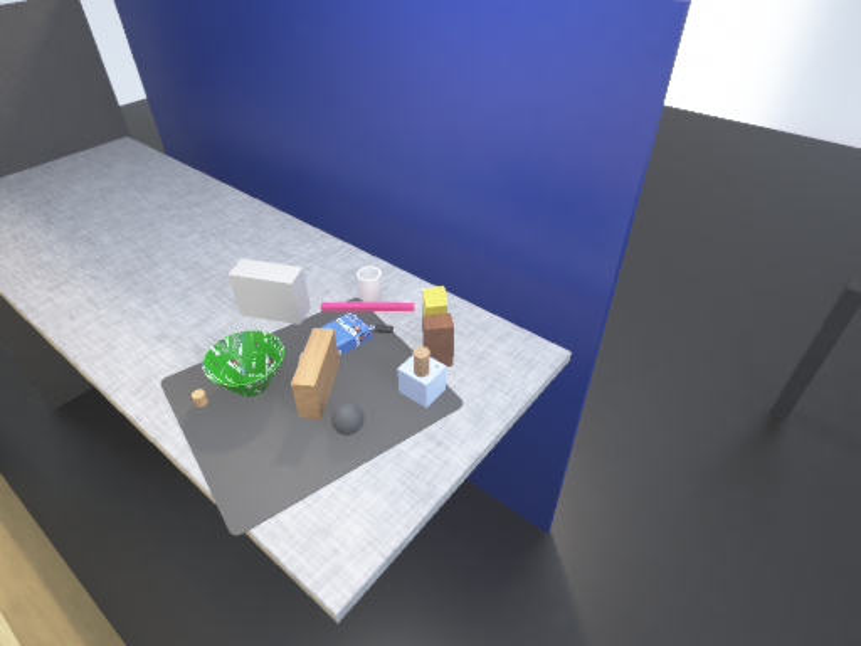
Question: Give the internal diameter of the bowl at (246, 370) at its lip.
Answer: approximately 5 inches

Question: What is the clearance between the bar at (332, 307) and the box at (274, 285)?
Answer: approximately 1 inch

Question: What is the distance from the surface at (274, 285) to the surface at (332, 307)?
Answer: approximately 6 inches

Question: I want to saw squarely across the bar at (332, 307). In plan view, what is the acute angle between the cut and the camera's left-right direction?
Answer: approximately 89°

